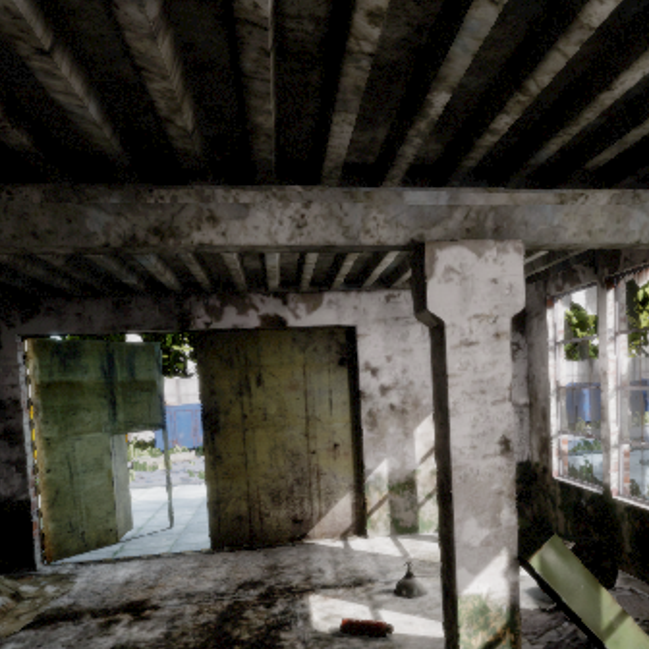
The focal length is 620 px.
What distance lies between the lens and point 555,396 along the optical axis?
1032cm

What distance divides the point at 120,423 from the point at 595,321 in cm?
4115

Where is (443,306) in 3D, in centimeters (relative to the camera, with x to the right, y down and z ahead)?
(97, -13, 497)

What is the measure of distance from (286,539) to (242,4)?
378 inches

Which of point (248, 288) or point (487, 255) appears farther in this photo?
point (248, 288)

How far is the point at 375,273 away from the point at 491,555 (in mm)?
5584

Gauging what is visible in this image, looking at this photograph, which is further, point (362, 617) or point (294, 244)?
point (362, 617)

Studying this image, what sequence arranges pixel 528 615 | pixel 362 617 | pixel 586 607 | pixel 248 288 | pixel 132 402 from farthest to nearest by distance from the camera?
pixel 132 402, pixel 248 288, pixel 362 617, pixel 528 615, pixel 586 607

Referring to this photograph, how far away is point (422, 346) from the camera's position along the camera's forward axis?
36.9ft

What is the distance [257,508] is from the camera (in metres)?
11.0

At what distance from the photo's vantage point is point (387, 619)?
6.92 meters

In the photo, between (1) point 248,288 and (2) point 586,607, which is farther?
(1) point 248,288

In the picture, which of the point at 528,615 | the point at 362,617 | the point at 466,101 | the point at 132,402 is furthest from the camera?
the point at 132,402

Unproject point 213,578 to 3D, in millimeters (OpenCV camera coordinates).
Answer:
(-1671, 3863, 9158)

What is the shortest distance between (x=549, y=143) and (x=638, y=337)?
4555 cm

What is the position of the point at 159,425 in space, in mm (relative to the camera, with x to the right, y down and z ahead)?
(-3322, 2145, 12999)

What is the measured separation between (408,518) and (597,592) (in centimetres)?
649

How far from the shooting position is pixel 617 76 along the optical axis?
3.61 m

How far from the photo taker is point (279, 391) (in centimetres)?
1128

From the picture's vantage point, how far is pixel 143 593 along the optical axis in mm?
8698

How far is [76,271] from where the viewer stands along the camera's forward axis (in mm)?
8910

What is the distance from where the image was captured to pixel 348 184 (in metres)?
5.51

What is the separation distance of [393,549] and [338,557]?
940mm
